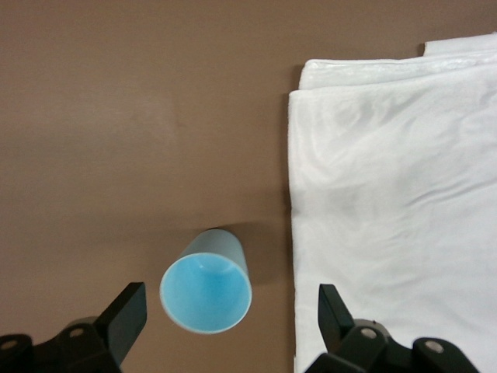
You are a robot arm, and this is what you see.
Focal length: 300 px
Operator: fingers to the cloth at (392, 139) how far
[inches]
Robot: 9.0 inches.
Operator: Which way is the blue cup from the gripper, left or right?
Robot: Left.
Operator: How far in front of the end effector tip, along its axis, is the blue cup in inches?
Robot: 5.7 inches.
